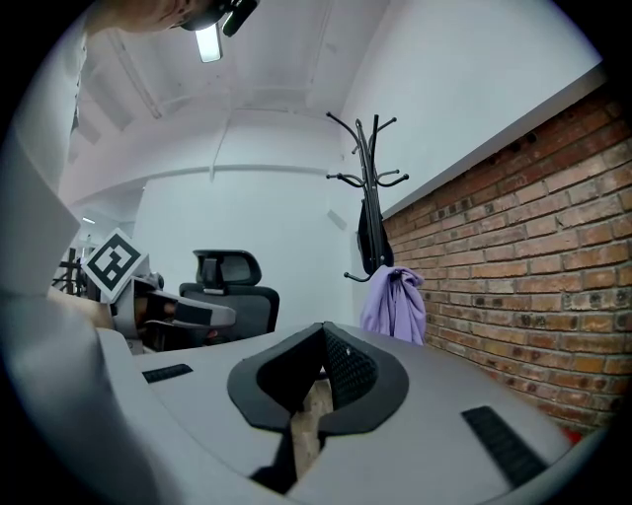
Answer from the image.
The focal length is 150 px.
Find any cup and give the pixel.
cup not found
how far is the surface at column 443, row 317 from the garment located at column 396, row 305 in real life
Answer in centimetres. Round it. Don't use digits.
fifty-one centimetres
